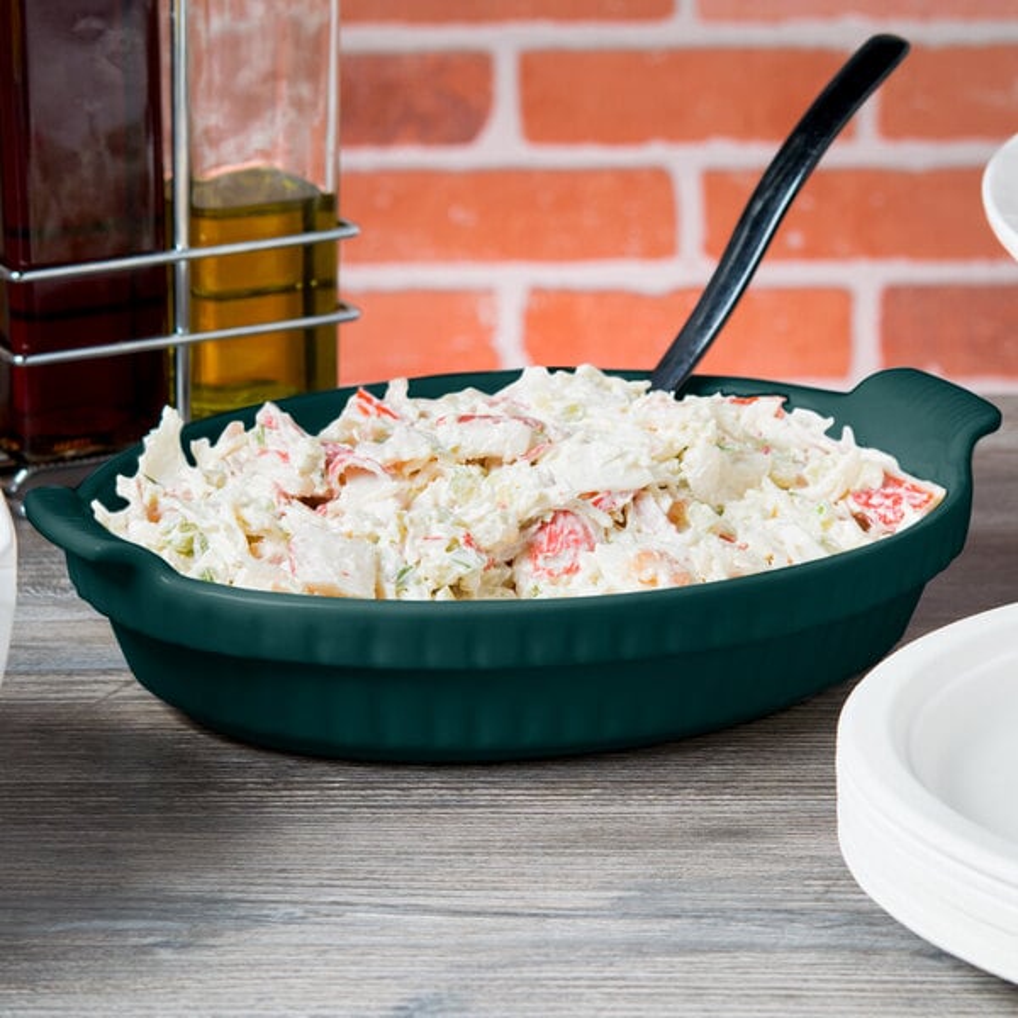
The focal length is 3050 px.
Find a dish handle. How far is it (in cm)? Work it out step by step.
Location: (923, 413)
Edges: (850, 394), (995, 430)
Apparent span = √((995 − 850)² + (430 − 394)²) = 149 px
True span ≈ 5.1 cm
Depth = focal length × true span / apparent span = 3050 × 5.1 / 149 = 104.4 cm
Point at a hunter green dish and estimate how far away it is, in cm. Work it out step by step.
Location: (528, 640)
Edges: (128, 660), (962, 545)
Apparent span = √((962 − 128)² + (660 − 545)²) = 842 px
True span ≈ 25.4 cm
Depth = focal length × true span / apparent span = 3050 × 25.4 / 842 = 92.0 cm
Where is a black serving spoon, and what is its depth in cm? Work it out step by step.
Location: (776, 202)
Edges: (657, 385), (881, 36)
Apparent span = √((881 − 657)² + (385 − 36)²) = 415 px
True span ≈ 15.7 cm
Depth = focal length × true span / apparent span = 3050 × 15.7 / 415 = 115.4 cm
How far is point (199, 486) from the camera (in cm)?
100.0
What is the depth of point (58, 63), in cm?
115.3
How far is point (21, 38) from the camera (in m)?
1.141
